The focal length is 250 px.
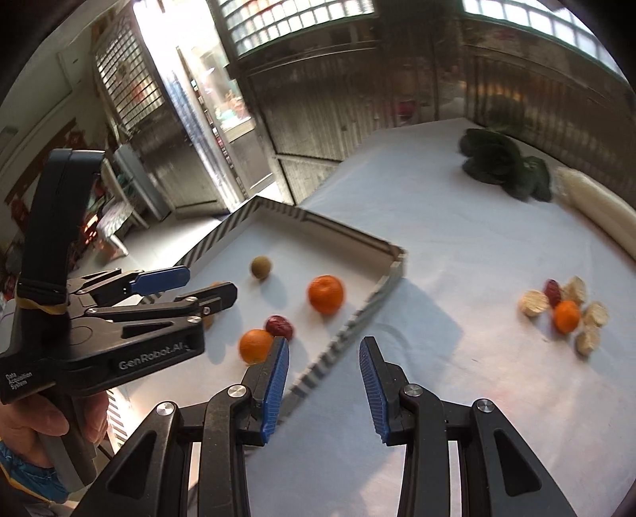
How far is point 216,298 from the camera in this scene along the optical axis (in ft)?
0.503

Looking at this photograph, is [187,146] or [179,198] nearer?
[187,146]

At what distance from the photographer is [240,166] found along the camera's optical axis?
5.798 feet

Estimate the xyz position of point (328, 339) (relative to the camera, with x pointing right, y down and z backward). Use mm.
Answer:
(7, 49, -210)

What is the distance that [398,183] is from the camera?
0.324m

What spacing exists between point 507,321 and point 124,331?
276mm

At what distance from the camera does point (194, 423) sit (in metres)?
0.064

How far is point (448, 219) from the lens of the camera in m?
0.262

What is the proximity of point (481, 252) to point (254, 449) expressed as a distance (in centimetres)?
29.2

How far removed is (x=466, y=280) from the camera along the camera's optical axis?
8.27 inches

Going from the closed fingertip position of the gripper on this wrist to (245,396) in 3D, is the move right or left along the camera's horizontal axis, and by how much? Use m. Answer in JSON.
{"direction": "left", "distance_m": 0.026}

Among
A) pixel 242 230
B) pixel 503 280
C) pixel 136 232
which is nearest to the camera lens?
pixel 503 280

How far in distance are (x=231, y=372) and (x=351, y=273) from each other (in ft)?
0.501

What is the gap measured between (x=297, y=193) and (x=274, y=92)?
54.5cm

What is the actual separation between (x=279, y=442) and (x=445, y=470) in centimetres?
16.1

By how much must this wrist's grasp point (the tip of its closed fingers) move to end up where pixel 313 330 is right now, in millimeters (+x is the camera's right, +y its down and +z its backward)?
(-7, 7, -89)

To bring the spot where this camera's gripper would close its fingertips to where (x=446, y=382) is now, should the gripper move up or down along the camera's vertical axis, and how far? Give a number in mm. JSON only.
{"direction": "down", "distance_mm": 42}

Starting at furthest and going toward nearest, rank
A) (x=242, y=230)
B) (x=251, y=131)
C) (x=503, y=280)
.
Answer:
(x=251, y=131) > (x=242, y=230) > (x=503, y=280)

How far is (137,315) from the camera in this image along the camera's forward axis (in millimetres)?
103

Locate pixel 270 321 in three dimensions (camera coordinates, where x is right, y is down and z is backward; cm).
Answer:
(-4.3, 3.4, -21.3)

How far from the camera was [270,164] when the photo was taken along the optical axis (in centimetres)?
111.0

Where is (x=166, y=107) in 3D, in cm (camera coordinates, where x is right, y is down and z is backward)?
(-106.4, -121.2, -112.7)

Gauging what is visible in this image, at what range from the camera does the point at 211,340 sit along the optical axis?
0.776 ft

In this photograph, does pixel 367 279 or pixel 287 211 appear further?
pixel 287 211

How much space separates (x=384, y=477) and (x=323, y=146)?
0.938 meters

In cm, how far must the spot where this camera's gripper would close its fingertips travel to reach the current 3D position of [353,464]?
10.2

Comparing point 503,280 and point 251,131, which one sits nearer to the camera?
point 503,280
